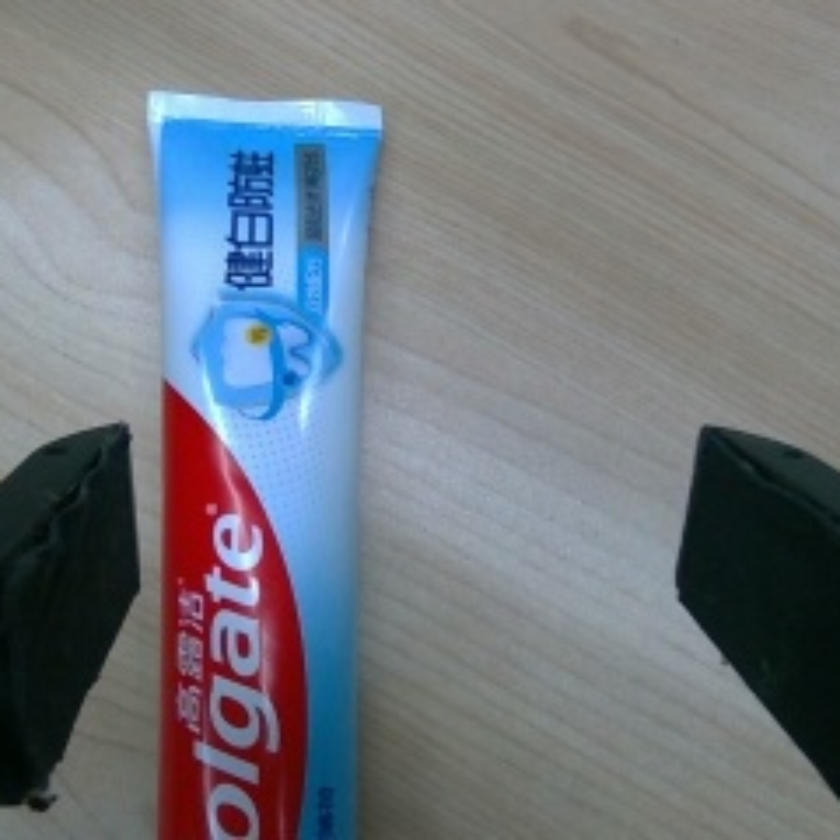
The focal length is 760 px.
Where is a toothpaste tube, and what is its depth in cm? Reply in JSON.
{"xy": [264, 162], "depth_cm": 18.4}
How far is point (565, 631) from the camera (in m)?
0.176
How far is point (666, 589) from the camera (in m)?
0.179
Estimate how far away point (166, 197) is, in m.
0.177
